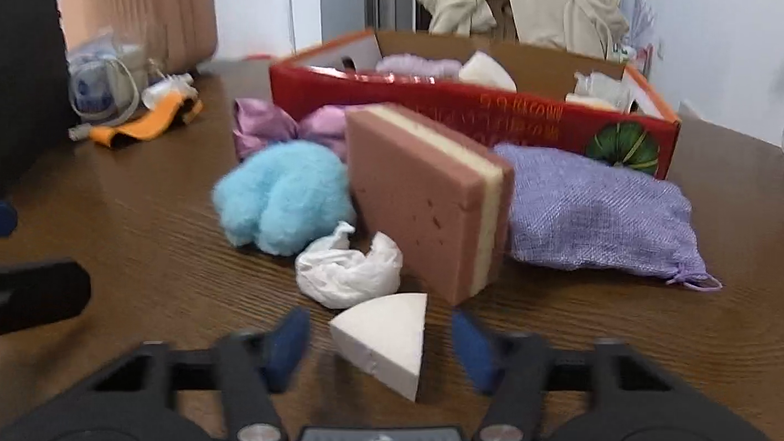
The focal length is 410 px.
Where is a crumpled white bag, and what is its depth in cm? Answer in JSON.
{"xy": [348, 270], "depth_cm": 19.0}
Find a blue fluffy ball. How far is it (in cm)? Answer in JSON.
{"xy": [284, 203], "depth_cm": 22.5}
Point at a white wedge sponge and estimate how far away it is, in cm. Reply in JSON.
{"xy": [387, 339], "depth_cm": 14.6}
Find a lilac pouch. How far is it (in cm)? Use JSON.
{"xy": [597, 222], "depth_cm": 20.3}
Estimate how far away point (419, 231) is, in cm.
20.0
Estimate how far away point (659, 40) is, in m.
1.382
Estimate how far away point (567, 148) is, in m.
0.268
